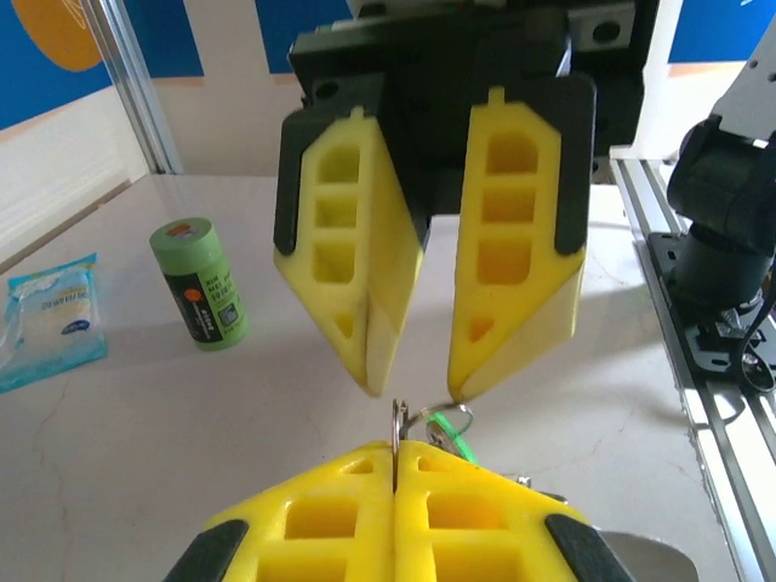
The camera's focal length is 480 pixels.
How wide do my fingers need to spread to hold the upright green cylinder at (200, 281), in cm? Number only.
4.8

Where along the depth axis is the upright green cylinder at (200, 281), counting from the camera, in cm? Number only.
37.6

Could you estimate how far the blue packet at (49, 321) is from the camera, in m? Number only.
0.451

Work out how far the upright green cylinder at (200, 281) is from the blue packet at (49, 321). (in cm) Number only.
19.4

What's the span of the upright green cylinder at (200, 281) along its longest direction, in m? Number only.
0.115

